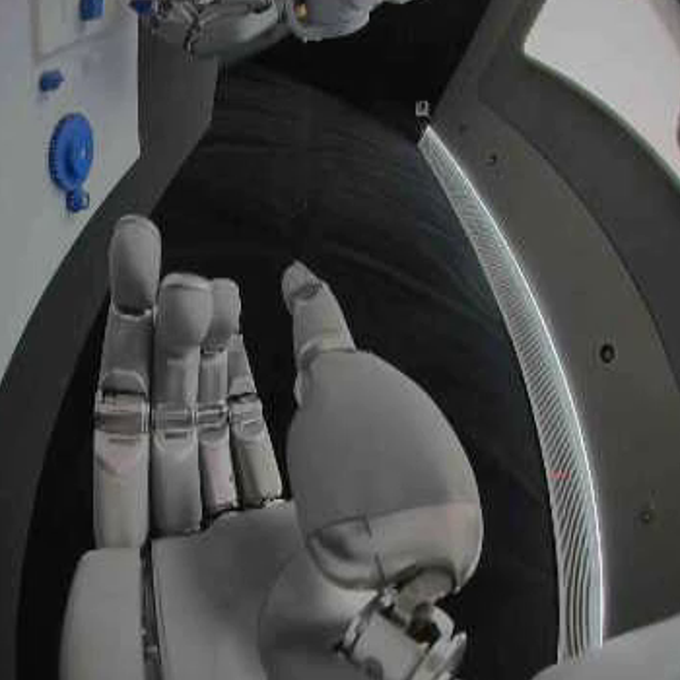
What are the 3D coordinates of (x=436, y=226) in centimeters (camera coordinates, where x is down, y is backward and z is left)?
(-72.7, -201.6, -79.5)

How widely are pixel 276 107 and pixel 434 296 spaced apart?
194.5 cm

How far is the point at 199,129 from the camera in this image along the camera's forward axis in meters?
0.516

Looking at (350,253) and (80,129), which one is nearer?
(80,129)

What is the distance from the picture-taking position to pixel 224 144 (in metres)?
1.395

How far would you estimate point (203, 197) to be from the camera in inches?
42.42

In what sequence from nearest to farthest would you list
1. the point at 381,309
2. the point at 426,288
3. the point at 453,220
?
the point at 381,309, the point at 426,288, the point at 453,220

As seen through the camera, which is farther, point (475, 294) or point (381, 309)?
point (475, 294)

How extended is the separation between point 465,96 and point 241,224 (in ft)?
9.496

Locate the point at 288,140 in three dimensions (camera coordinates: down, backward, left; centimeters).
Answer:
(-119.7, -172.6, 33.5)

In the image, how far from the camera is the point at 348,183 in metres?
1.710

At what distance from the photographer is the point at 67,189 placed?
0.448ft

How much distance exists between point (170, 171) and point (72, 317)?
33.9 centimetres

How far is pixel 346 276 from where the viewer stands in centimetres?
118.0

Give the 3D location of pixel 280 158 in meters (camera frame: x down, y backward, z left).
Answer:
(-0.960, -1.536, 0.351)

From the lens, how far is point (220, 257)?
3.086 feet

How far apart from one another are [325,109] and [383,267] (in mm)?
2137

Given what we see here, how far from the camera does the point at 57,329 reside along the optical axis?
0.172 m

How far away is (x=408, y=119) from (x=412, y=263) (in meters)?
2.378

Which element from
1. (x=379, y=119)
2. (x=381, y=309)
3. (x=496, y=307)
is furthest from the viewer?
(x=379, y=119)

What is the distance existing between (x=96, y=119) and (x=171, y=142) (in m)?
0.271

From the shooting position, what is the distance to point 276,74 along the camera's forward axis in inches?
108.17

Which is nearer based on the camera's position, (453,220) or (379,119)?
(453,220)
